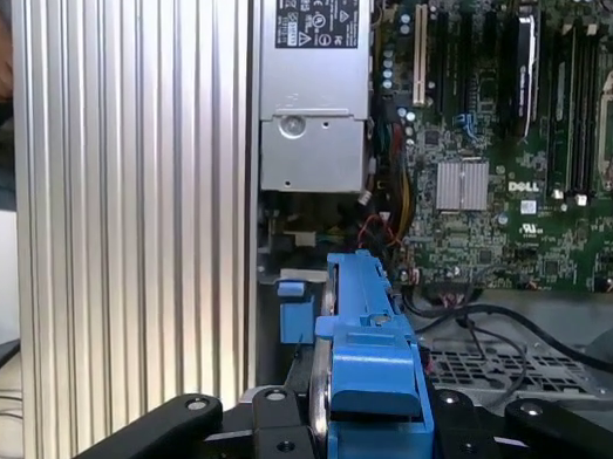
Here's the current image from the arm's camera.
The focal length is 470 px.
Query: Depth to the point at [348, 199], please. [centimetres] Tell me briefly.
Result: 39.5 cm, roughly.
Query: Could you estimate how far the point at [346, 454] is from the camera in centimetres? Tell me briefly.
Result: 9.7 cm from the camera.
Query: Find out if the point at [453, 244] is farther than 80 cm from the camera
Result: Nope
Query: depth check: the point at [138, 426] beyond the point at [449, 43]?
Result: Nope
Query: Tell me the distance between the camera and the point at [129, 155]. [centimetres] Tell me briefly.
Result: Roughly 47.8 cm.
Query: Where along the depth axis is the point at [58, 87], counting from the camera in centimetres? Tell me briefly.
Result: Estimated at 48.7 cm.
